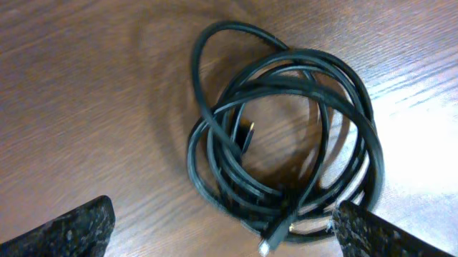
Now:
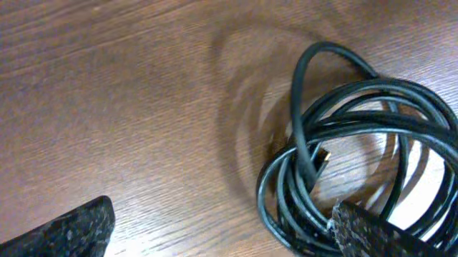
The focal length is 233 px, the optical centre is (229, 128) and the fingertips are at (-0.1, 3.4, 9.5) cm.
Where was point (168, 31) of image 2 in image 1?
[87, 27]
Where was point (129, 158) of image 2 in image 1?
[71, 150]
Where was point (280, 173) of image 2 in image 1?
[208, 146]
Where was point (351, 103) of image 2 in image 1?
[264, 75]
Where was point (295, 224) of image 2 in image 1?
[236, 195]
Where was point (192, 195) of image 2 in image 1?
[137, 179]
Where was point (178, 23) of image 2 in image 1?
[95, 18]
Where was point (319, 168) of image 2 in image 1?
[245, 137]
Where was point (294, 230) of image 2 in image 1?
[238, 202]
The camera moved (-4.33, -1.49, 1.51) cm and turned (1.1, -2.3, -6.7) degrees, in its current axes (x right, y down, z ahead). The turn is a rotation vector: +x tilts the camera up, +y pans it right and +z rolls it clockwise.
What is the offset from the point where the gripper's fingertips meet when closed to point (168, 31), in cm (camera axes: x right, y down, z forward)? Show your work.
In image 1: (87, 27)
Lens distortion: small
Corrected for the turn = (87, 27) rotated by (-1.1, 2.3, 6.7) degrees = (113, 20)
Disparity in x = 113 − 168 = -55 px
Pixels from centre = 113 − 229 = -116 px
Depth = (focal length × move right − pixels from centre × move ahead) ÷ disparity = (233 × (-4.33) − (-116) × 1.51) ÷ (-55) = (-1008.89 − (-175.16)) ÷ (-55) = -833.73 ÷ (-55) = 15.2 cm
Right of the camera = (x − centre x) × depth ÷ focal length = (168 − 229) × 15.2 ÷ 233 = -4.0 cm
Down from the camera = (y − centre y) × depth ÷ focal length = (31 − 128) × 15.2 ÷ 233 = -6.3 cm
From the fingertips = (right, down, depth) − fingertips = (-4.0, -6.3, 15.2) − (-0.1, 3.4, 9.5) = (-3.9, -9.7, 5.7) cm
Is that point where the fingertips would close? no
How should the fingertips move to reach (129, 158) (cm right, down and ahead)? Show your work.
In image 1: (71, 150)
Lens distortion: small
Corrected for the turn = (71, 150) rotated by (-1.1, 2.3, 6.7) degrees = (82, 136)
Disparity in x = 82 − 129 = -47 px
Pixels from centre = 82 − 229 = -147 px
Depth = (focal length × move right − pixels from centre × move ahead) ÷ disparity = (233 × (-4.33) − (-147) × 1.51) ÷ (-47) = (-1008.89 − (-221.97)) ÷ (-47) = -786.92 ÷ (-47) = 16.7 cm
Right of the camera = (x − centre x) × depth ÷ focal length = (129 − 229) × 16.7 ÷ 233 = -7.2 cm
Down from the camera = (y − centre y) × depth ÷ focal length = (158 − 128) × 16.7 ÷ 233 = 2.2 cm
From the fingertips = (right, down, depth) − fingertips = (-7.2, 2.2, 16.7) − (-0.1, 3.4, 9.5) = (-7.1, -1.2, 7.2) cm
Is that point where the fingertips would close? no
